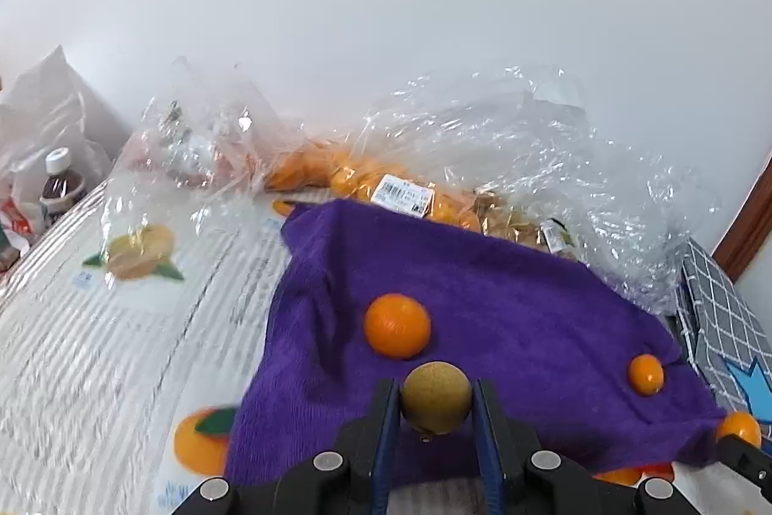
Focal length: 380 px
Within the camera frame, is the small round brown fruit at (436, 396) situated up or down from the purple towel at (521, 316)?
down

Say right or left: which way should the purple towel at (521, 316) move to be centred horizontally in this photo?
left

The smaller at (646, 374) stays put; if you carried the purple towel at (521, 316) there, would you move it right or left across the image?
right

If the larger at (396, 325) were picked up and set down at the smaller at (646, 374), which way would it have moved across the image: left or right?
right

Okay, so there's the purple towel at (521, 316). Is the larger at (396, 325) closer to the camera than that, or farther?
closer

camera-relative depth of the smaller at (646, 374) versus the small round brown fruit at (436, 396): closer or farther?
farther

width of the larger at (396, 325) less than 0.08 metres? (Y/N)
Y

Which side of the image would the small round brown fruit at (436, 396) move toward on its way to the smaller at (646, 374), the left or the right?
right

